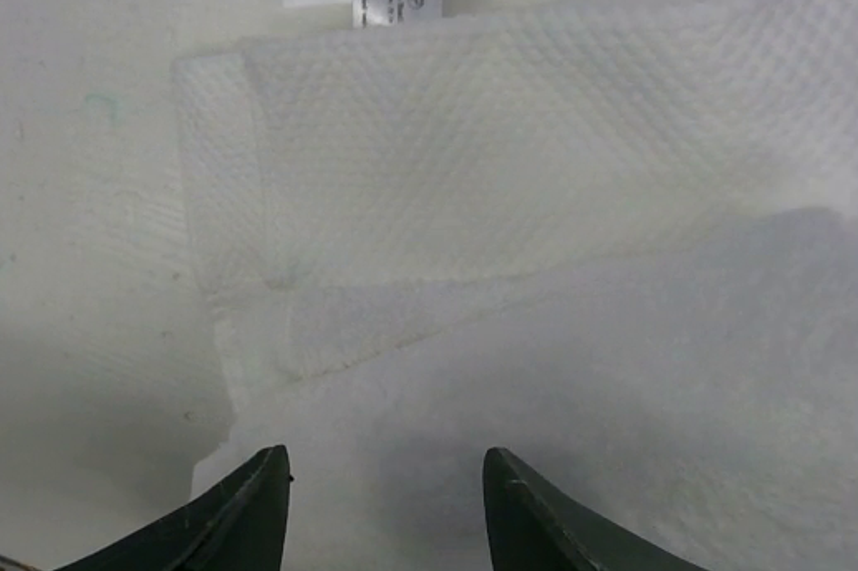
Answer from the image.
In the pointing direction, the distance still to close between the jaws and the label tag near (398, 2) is 0.132 m.
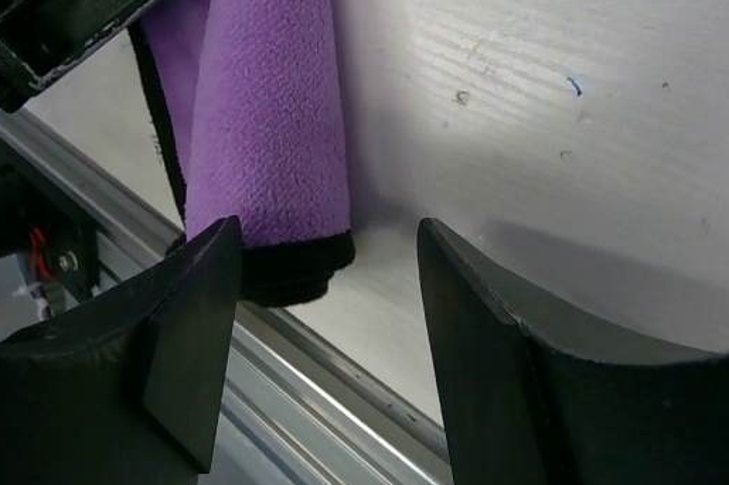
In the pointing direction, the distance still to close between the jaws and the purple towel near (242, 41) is 0.048 m.
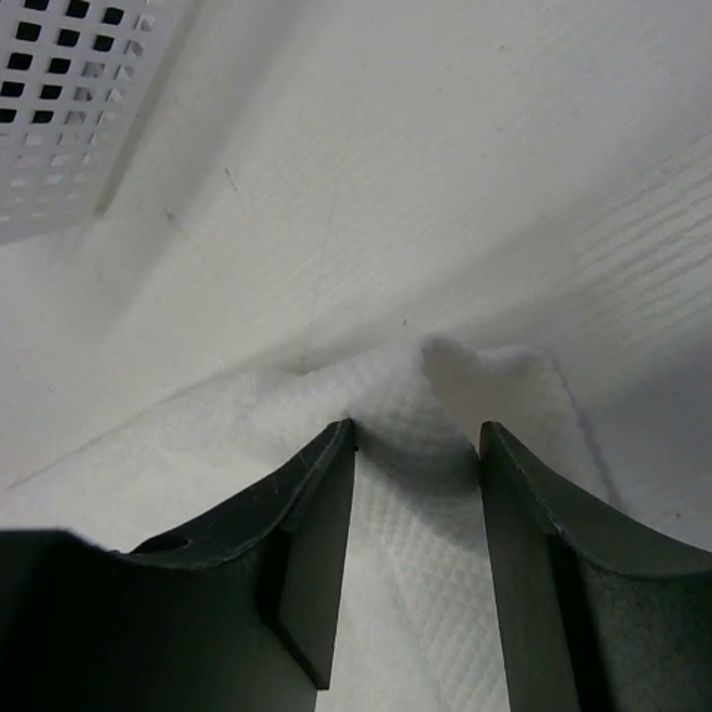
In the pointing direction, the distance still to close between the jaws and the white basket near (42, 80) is 0.116 m.
